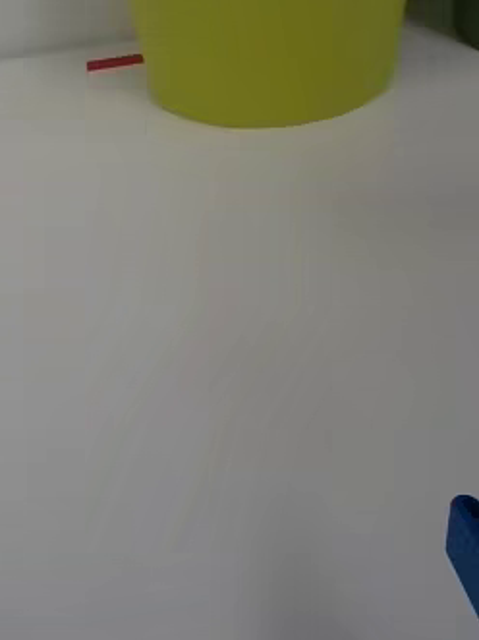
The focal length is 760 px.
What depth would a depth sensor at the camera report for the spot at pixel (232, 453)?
Looks like 25.3 cm.
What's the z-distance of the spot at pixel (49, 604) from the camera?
21.4 cm from the camera.
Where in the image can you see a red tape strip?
(114, 60)
